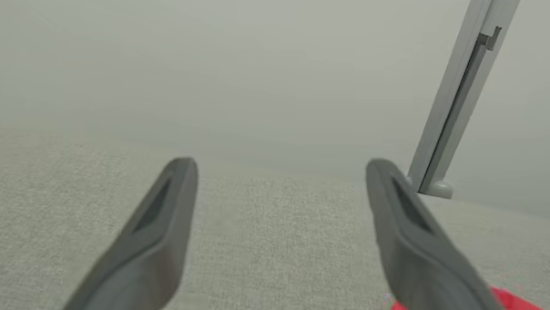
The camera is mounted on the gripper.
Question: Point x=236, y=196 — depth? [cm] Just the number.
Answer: 36.8

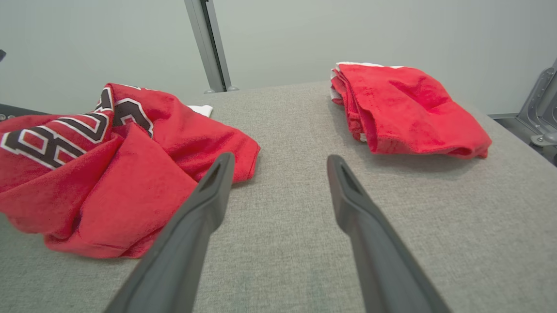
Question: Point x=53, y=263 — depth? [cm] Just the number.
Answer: 18.3

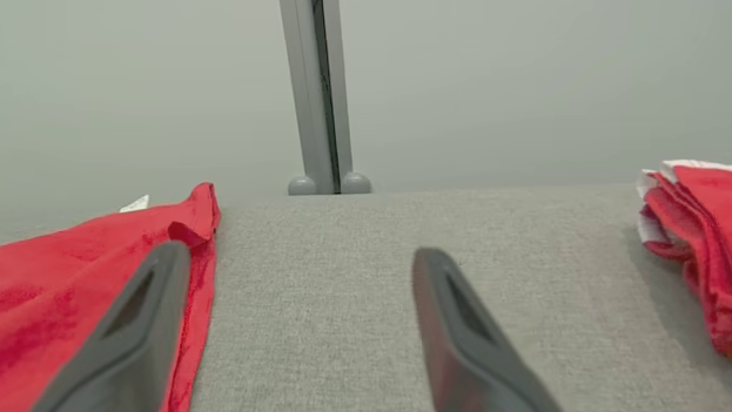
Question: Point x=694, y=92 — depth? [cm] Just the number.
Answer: 66.3

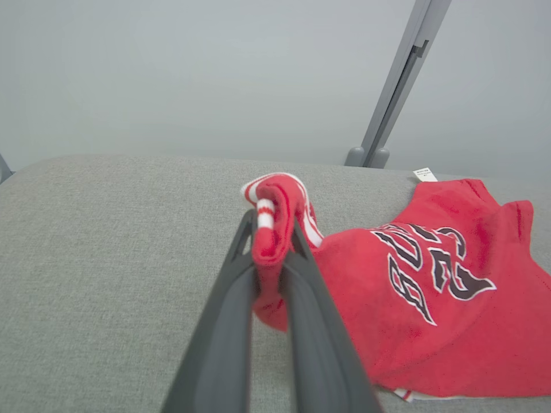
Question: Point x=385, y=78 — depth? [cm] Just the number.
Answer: 59.6

